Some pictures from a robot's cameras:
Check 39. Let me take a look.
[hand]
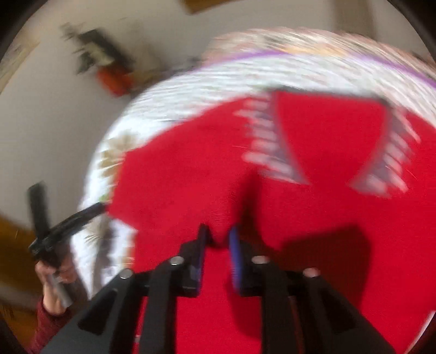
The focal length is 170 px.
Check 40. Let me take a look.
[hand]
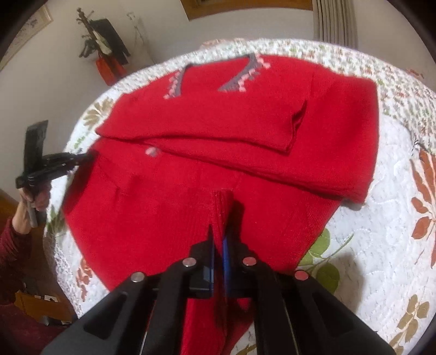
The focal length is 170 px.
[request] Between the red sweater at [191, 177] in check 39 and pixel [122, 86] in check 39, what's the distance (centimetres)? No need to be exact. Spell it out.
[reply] One hundred ninety-six centimetres.
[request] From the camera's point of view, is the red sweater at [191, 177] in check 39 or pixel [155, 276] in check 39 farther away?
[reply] The red sweater at [191, 177] in check 39.
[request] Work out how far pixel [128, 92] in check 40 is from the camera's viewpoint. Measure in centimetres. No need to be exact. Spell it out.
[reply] Forty centimetres.
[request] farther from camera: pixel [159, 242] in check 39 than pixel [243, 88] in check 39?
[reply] Nope.
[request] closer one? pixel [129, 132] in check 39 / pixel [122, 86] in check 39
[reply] Pixel [129, 132] in check 39.
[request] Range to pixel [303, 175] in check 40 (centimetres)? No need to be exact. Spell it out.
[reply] Thirteen centimetres.
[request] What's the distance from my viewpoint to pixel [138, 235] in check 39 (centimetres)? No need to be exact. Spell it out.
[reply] Twenty-two centimetres.
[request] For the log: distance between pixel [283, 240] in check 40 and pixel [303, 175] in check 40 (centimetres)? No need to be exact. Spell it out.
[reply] Six centimetres.
